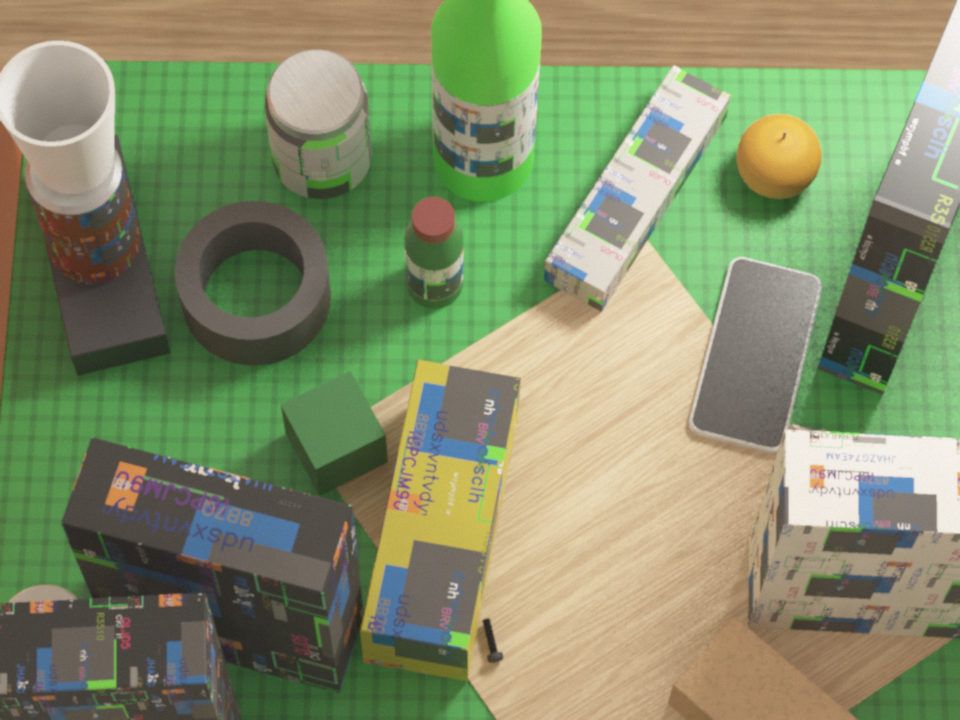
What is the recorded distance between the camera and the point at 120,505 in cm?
160.5

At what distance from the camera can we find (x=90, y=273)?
6.071 feet

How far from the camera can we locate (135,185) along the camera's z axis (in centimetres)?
194.4

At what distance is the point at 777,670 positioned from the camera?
1749mm

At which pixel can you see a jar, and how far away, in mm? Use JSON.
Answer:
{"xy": [318, 124], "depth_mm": 1846}

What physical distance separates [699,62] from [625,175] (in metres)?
0.989

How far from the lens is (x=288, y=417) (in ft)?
5.941

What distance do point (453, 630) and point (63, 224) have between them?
15.22 inches

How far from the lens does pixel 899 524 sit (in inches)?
63.49

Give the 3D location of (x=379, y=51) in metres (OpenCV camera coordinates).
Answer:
(-0.111, -0.342, 2.871)

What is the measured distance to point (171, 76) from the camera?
1981 millimetres

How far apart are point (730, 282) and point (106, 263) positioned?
45.5 cm

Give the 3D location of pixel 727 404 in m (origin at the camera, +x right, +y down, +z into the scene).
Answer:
(0.179, 0.032, 1.868)

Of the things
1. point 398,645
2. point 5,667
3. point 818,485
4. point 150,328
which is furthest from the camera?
point 150,328

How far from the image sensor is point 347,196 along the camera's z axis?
194.2cm

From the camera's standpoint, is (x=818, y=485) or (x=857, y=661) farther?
(x=857, y=661)

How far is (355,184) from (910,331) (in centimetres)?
42.5

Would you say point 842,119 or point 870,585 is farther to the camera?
point 842,119

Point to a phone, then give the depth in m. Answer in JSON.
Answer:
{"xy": [755, 355], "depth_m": 1.883}
